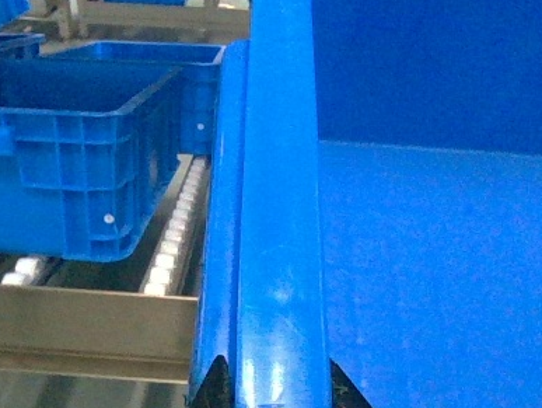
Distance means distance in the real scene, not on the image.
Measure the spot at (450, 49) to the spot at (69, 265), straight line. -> 491 millimetres.
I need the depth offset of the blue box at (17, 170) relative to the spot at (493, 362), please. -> 310 millimetres.
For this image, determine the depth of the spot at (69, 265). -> 631 millimetres.
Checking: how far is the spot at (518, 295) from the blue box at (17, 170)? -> 485 millimetres.
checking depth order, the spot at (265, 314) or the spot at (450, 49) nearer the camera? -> The spot at (265, 314).
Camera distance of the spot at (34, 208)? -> 593 millimetres.
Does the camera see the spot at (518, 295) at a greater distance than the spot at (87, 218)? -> No.
